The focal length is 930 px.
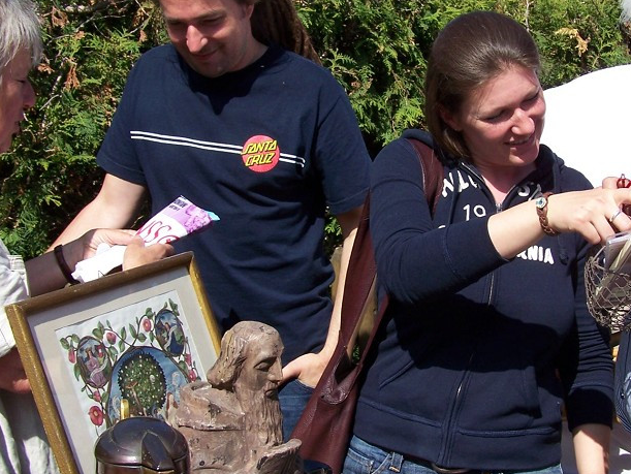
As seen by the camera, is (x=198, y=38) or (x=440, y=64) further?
(x=198, y=38)

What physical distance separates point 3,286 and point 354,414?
86 cm

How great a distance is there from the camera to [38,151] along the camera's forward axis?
11.2 feet

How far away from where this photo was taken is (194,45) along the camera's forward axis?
97.7 inches

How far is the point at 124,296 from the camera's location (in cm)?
174

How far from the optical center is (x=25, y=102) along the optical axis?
1999 millimetres

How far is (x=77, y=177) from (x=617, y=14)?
177 inches

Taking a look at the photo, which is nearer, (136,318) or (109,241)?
(136,318)

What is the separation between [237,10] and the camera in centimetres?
250

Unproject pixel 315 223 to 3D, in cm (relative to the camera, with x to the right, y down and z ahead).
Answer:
(0, -4, 265)

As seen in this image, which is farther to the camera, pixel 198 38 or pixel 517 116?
pixel 198 38

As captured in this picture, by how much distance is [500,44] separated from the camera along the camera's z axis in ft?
6.52

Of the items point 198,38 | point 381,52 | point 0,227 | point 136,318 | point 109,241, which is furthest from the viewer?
point 381,52

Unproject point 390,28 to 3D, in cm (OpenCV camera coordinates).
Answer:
(35, -98, 434)

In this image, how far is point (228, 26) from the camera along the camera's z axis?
249cm

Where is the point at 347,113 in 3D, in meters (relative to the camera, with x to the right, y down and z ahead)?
(0.09, -0.35, 2.60)

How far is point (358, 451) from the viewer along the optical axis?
7.08ft

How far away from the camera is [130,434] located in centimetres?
124

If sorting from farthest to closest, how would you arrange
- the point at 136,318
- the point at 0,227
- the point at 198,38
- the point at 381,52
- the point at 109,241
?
the point at 381,52 → the point at 0,227 → the point at 198,38 → the point at 109,241 → the point at 136,318

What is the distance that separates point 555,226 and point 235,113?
1.11 metres

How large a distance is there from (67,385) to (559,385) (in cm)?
111

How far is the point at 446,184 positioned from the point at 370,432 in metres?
0.59

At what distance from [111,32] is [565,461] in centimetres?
230
